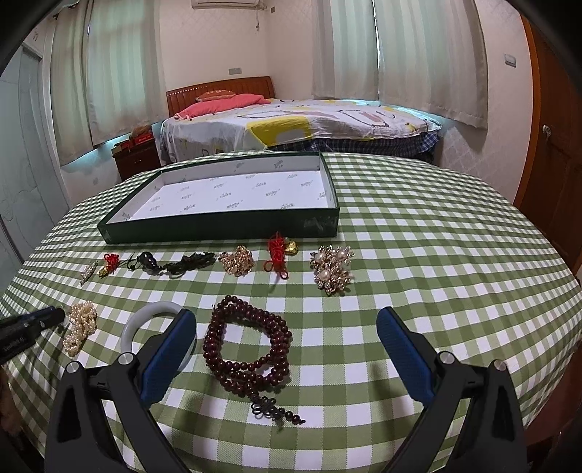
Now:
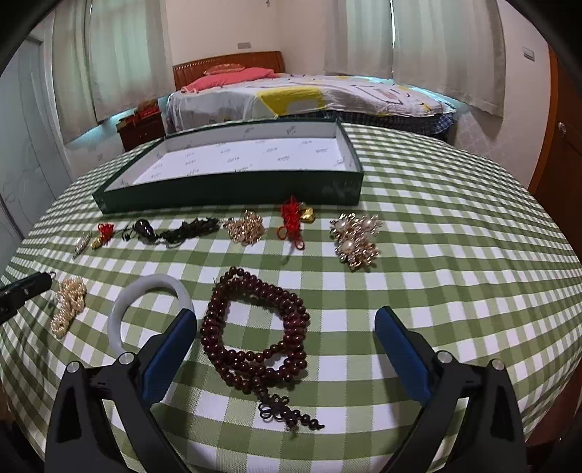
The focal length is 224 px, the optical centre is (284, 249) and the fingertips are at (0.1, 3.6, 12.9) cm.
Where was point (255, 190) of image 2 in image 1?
[246, 226]
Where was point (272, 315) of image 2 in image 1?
[261, 333]
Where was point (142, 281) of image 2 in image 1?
[150, 307]
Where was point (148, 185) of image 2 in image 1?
[150, 220]
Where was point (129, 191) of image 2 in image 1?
[131, 224]
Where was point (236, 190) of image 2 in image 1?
[229, 226]
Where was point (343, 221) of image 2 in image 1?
[321, 253]
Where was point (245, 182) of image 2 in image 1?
[236, 219]
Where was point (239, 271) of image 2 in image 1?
[233, 298]
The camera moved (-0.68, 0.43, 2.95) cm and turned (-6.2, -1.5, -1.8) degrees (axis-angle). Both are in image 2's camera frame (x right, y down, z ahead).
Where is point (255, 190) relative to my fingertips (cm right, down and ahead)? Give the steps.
Match in image 1: (246, 226)
Lens distortion: too large to triangulate
Estimated depth ≈ 19.5 cm
Right of the camera ≈ -2.6 cm
Down from the camera ≈ -5.3 cm
Offset = (right, down, depth) - fingertips = (-2.6, -5.3, 19.5) - (0.1, 3.6, 12.9) = (-2.7, -8.9, 6.6) cm
Would closing now pinch that exact spot? no
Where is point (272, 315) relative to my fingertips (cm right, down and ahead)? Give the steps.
Match in image 1: (261, 333)
Lens distortion: small
With the camera's turn undone = (261, 333) rotated by (6.2, 1.5, 1.8) degrees = (265, 306)
Shift in y = 306 - 315 = -9 px, too small to triangulate
Estimated depth ≈ 12.7 cm
Right of the camera = (x - centre x) · depth / focal length = (272 - 284) · 12.7 / 224 = -0.7 cm
Down from the camera = (y - centre y) · depth / focal length = (315 - 249) · 12.7 / 224 = 3.7 cm
Offset = (right, down, depth) - fingertips = (-0.7, 3.7, 12.7) - (0.1, 3.6, 12.9) = (-0.8, 0.1, -0.2) cm
Would closing now pinch that exact spot? yes
